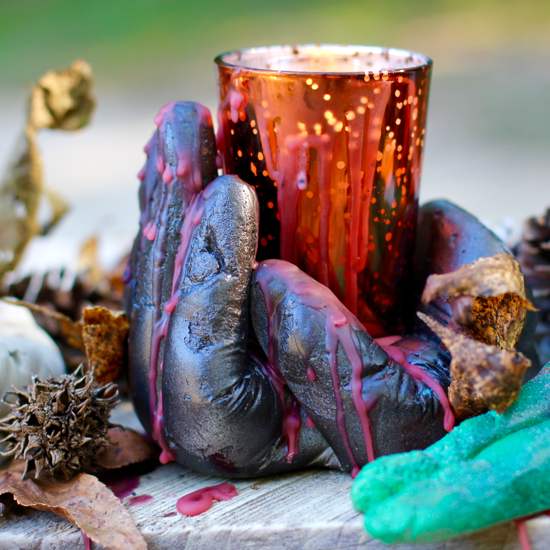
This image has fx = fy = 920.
### How wide is the brown curled leaf @ (484, 298), so I know how far to open the claw?
A: 0.124 m
B: 0.063 m
C: 0.032 m
C: 0.032 m

### Could a parallel gripper set to 0.05 m close around the cement hand sculpture @ (267, 330)?
A: Yes
B: No
B: No

### So how far away from us is the brown curled leaf @ (484, 298) in this picture?
A: 1.818 m
B: 0.536 m
C: 0.987 m
D: 0.291 m
D: 0.291 m

